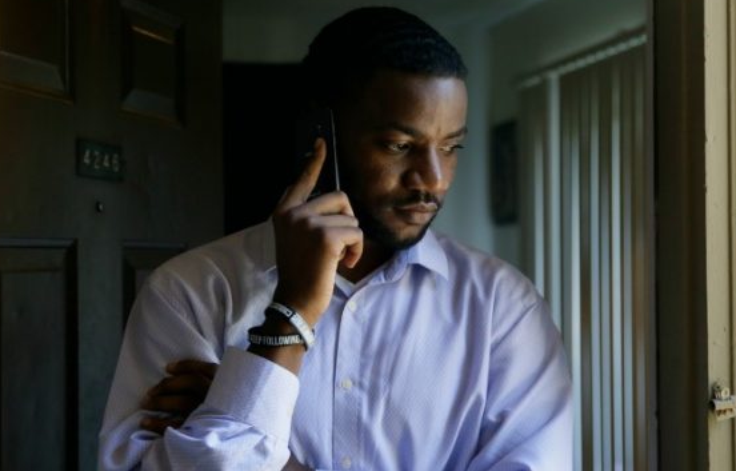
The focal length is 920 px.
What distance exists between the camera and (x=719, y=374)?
1.37m

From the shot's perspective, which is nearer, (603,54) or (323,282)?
(323,282)

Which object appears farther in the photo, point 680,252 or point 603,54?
point 603,54

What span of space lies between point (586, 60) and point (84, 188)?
2.82m

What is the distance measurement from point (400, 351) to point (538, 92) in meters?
3.48

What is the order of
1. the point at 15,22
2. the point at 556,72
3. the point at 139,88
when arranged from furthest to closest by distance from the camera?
the point at 556,72 → the point at 139,88 → the point at 15,22

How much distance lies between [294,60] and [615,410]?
8.86 feet

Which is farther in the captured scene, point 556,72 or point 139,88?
point 556,72

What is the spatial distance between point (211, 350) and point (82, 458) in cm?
71

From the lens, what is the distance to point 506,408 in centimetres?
131

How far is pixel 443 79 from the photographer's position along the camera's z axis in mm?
1367

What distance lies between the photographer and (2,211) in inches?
65.1

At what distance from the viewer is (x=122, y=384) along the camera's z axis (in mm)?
1284

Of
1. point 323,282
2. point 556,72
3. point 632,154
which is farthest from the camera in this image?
point 556,72

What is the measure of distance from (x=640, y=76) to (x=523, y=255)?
4.36ft

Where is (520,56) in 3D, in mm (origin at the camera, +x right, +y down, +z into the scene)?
(811, -948, 4913)

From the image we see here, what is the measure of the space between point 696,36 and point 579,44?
9.72ft

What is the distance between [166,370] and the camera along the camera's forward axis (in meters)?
1.27

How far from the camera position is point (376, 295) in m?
1.42

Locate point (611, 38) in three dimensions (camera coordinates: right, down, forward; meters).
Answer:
(1.03, -0.84, 3.93)

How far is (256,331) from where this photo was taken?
1.22 meters

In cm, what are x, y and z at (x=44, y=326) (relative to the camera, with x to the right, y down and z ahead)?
(-61, 17, 176)

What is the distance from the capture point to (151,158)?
2088 millimetres
